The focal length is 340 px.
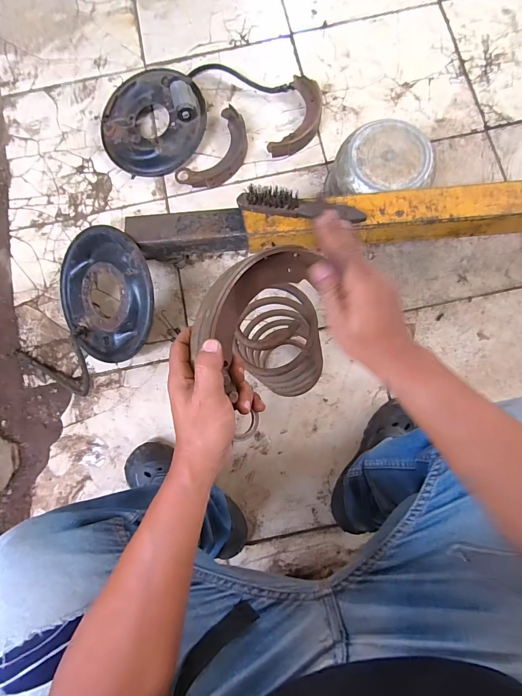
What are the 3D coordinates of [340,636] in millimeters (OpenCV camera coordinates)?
(76, 278, 331)

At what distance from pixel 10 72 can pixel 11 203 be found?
1.264 feet

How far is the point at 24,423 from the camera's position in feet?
2.54

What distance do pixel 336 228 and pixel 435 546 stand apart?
32.4cm

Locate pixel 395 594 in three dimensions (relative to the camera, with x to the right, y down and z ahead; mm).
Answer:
(132, 242, 338)

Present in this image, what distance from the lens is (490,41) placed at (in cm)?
86.3

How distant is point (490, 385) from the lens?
2.416 feet

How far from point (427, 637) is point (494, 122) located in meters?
1.05

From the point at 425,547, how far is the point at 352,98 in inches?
38.38

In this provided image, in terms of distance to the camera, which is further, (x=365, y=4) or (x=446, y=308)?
(x=365, y=4)

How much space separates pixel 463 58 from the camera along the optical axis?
2.834 ft

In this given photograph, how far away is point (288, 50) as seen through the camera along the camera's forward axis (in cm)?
89.6

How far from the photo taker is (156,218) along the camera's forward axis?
26.33 inches

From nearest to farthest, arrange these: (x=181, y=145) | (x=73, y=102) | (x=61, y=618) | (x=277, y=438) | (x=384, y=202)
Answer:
(x=61, y=618) → (x=384, y=202) → (x=277, y=438) → (x=181, y=145) → (x=73, y=102)

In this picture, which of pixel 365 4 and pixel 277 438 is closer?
pixel 277 438

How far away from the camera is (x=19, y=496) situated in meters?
0.74

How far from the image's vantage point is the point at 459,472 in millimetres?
303

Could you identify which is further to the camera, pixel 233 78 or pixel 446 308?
pixel 233 78

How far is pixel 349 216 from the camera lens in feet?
2.02

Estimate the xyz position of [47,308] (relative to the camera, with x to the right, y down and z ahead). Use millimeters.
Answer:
(-508, -94, 820)

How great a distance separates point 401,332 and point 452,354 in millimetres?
524

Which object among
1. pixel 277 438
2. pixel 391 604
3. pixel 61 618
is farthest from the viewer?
pixel 277 438

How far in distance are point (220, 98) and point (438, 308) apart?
2.467 feet
